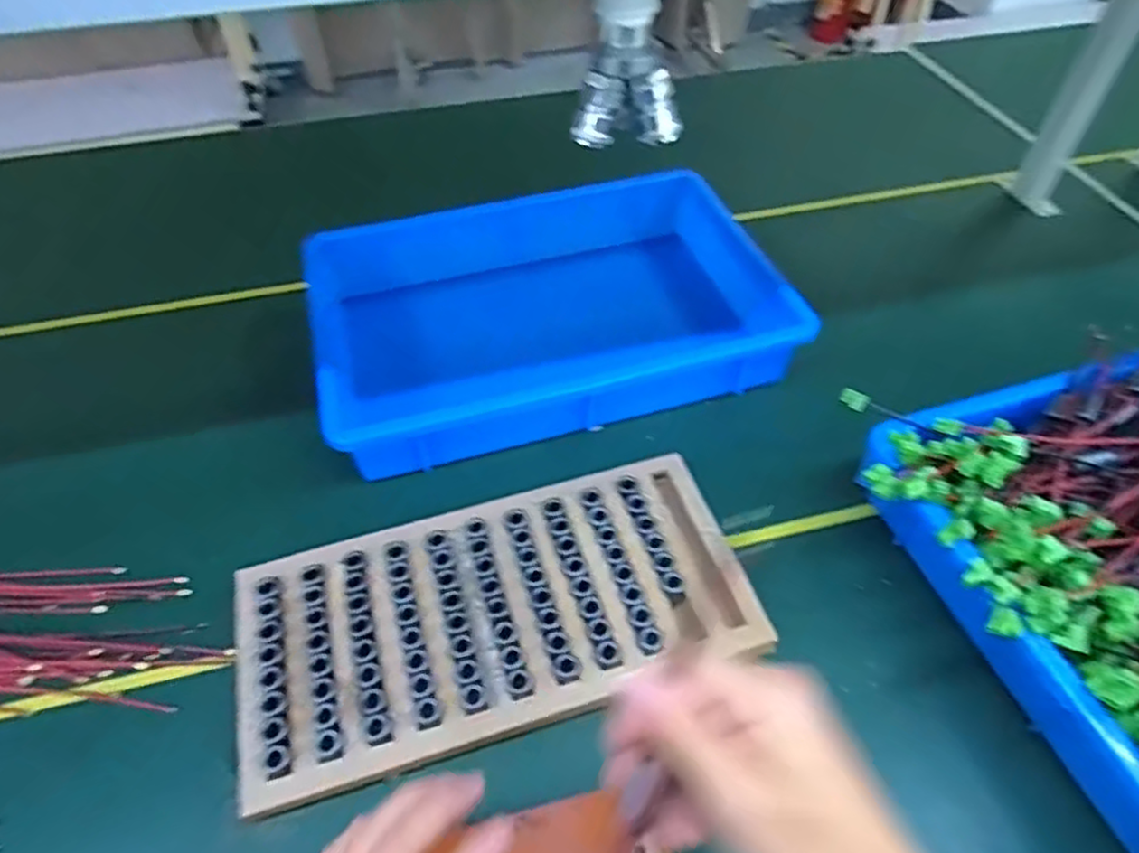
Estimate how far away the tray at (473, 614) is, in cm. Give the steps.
Endpoints: (236, 700), (726, 539)
Real size ≈ 37.9 cm
Size in pixels = √((726 - 236)² + (700 - 539)²) = 516 px
Focal length ≈ 690 px
Distance from the camera = focal length × real size / size in pixels = 690 × 37.9 / 516 = 50.7 cm
